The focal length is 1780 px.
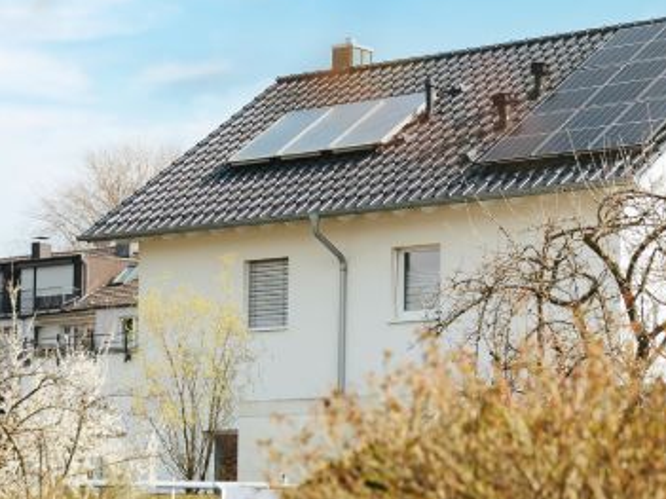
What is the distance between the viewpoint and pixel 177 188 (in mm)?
27003

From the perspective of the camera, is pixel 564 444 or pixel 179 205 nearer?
pixel 564 444

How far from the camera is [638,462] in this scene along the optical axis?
19.8 feet

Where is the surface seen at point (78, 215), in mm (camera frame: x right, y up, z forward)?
(-7319, 989, 51938)

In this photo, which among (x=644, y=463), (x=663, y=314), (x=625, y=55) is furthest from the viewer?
(x=625, y=55)

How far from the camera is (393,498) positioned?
6.30 meters

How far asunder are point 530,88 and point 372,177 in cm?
264

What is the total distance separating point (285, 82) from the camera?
97.8 ft

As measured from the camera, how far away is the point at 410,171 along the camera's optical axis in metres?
23.7

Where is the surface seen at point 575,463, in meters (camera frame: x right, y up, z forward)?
(0.82, -0.73, 6.00)

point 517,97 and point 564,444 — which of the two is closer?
point 564,444

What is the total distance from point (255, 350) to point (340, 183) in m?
2.64

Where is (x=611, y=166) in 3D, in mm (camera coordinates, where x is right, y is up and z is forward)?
(3277, 982, 20755)

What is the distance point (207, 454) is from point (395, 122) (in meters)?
5.33

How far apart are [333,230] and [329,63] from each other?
6.50 metres

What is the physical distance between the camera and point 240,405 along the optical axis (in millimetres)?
24762

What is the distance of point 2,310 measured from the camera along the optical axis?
2430 inches

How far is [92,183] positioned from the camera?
50669 mm

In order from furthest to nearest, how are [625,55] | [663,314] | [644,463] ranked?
1. [625,55]
2. [663,314]
3. [644,463]

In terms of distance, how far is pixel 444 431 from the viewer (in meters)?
6.41

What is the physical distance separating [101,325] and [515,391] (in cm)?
4462

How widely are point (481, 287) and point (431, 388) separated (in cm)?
819

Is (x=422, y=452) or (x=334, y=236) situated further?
(x=334, y=236)
